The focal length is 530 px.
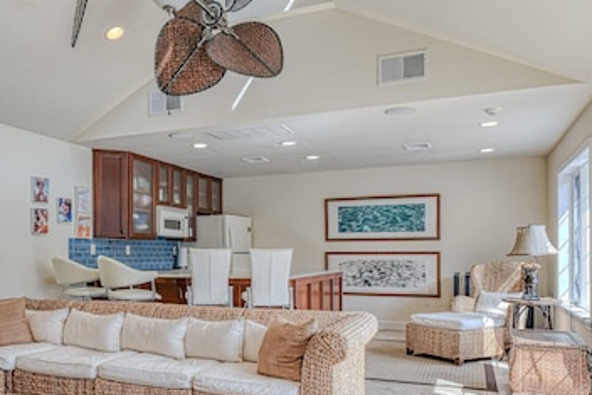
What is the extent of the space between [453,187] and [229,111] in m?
3.94

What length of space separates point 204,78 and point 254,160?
12.7 feet

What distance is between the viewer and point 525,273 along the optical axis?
5.77m

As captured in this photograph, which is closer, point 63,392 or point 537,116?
point 63,392

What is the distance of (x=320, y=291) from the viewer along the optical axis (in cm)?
644

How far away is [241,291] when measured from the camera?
510 cm

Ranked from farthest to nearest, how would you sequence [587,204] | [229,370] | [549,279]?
1. [549,279]
2. [587,204]
3. [229,370]

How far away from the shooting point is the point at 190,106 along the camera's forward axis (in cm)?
515

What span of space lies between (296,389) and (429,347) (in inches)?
130

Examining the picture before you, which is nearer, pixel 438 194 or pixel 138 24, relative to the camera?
pixel 138 24

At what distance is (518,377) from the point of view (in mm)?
4236

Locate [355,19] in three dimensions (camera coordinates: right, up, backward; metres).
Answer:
(0.45, 1.42, -4.64)

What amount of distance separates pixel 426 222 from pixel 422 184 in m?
0.54

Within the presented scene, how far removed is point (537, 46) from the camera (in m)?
3.88

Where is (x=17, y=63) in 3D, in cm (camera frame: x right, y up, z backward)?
(-227, 110, -422)

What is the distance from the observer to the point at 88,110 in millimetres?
5257

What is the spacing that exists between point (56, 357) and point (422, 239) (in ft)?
18.2

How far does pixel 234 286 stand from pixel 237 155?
209 centimetres

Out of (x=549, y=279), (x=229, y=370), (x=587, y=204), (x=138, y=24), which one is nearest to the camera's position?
(x=229, y=370)

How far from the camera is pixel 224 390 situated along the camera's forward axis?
2.98 m

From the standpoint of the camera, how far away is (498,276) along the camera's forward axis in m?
6.88

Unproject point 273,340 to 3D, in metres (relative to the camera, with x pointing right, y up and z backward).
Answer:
(-0.14, -0.85, -3.12)

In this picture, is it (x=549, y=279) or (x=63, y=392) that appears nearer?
(x=63, y=392)
